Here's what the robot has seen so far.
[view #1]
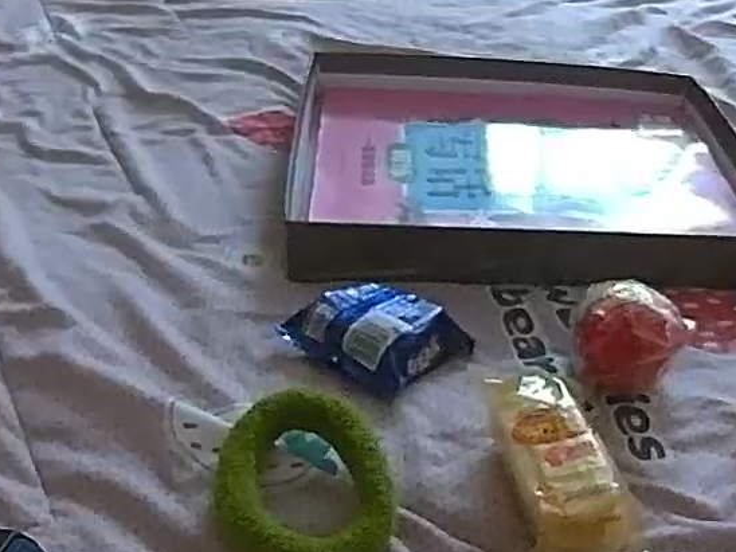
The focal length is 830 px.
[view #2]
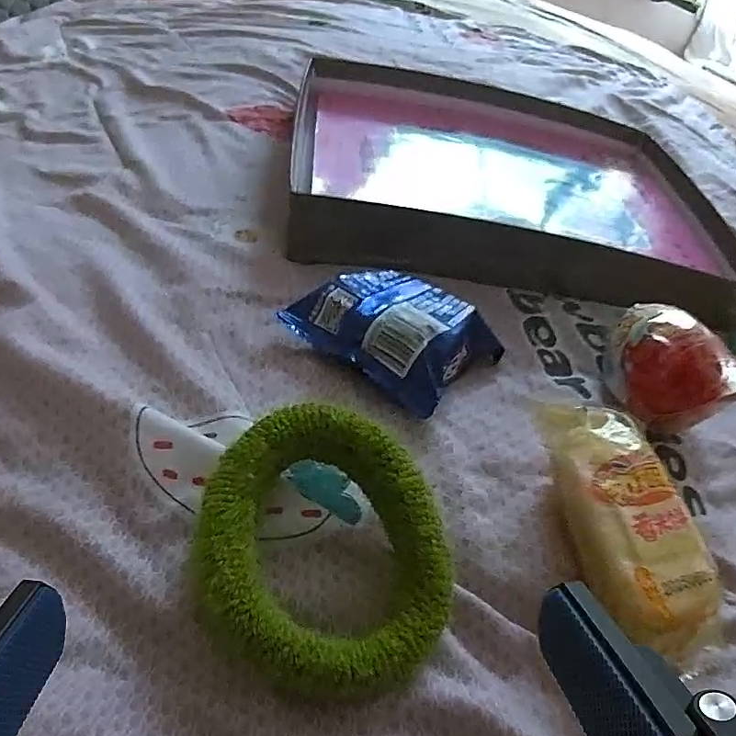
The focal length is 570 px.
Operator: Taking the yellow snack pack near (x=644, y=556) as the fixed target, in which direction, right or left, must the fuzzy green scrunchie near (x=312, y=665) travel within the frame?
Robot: Right
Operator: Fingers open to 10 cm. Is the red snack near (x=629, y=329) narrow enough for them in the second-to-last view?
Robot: Yes
